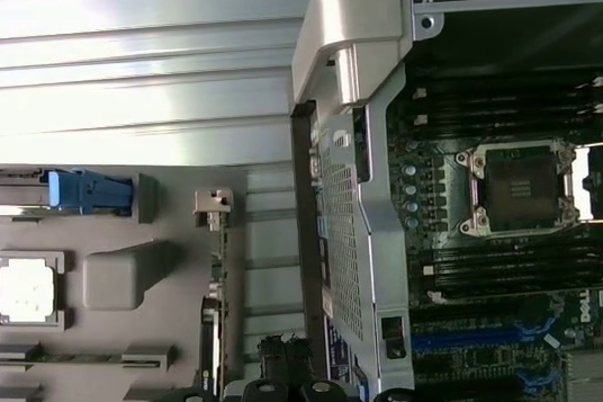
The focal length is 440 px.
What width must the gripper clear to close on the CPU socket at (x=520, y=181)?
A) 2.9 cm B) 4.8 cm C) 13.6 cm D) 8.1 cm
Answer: D)
